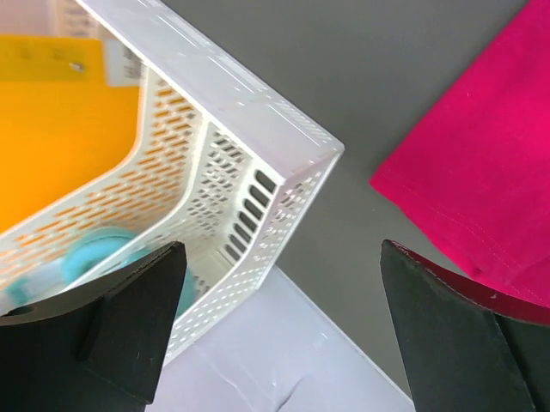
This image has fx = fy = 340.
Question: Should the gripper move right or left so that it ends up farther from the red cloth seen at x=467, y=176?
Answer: Left.

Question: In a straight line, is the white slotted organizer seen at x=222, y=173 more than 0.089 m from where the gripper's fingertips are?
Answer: Yes.

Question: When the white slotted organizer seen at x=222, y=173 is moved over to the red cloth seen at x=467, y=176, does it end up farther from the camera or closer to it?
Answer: Closer.

